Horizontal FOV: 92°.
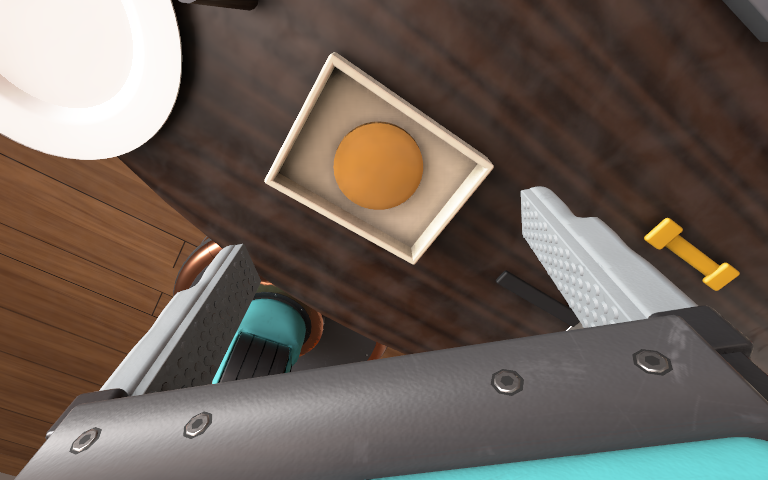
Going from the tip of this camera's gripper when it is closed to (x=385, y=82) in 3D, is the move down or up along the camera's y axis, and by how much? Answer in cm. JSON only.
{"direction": "up", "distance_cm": 16.2}

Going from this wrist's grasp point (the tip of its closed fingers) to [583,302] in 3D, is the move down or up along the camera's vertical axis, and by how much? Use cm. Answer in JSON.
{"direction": "down", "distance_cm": 1.7}

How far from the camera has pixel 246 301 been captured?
146mm

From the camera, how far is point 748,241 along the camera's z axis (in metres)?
0.485

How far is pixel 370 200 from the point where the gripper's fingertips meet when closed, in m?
0.283

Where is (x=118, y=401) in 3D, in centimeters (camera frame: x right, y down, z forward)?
(-5.0, 3.0, 7.1)

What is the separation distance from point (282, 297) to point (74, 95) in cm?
58.9

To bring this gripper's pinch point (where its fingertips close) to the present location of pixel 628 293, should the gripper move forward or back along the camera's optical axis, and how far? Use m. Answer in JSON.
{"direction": "back", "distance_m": 0.069}

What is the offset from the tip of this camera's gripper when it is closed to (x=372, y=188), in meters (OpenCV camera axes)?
(-0.012, -0.058, 0.272)

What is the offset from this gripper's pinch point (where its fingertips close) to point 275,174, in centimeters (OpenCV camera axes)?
(-11.5, -7.0, 24.9)

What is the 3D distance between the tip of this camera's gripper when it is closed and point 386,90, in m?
0.258

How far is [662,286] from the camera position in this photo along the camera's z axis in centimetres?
8.3

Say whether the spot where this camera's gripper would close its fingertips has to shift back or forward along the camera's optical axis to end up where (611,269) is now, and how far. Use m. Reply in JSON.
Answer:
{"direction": "back", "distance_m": 0.061}

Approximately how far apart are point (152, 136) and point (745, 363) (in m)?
0.466

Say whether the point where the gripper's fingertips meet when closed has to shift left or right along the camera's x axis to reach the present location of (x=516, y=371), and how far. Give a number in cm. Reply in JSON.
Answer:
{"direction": "right", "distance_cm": 2.1}

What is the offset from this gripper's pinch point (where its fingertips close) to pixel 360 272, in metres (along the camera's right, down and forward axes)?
(-0.031, 0.044, 0.351)

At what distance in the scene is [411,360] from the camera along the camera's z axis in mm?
64

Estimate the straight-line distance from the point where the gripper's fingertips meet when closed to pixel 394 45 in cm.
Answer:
29.0

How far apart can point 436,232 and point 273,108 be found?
0.225 m

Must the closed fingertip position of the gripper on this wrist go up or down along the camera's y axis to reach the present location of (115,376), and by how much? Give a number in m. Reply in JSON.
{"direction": "down", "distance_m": 0.036}
